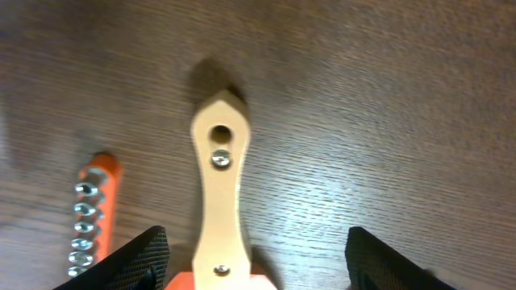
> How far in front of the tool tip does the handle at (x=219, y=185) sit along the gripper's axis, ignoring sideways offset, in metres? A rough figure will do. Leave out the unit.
0.04
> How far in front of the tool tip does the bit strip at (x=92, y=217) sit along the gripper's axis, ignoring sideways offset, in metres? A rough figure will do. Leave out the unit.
0.03
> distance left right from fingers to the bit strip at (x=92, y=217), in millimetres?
left 85
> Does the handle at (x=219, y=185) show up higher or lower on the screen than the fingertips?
higher
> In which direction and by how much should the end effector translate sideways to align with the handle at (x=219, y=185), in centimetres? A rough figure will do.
left 2
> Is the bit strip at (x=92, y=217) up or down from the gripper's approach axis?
down
